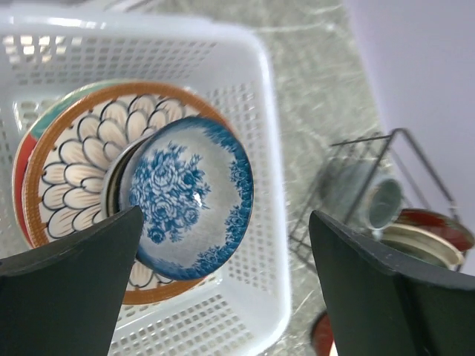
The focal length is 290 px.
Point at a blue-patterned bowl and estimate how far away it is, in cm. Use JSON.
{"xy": [190, 183], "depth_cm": 25.9}
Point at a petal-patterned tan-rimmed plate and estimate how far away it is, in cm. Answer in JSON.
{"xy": [73, 155], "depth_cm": 24.4}
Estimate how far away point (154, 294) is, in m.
0.28
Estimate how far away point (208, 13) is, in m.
0.36
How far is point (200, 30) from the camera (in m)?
0.25
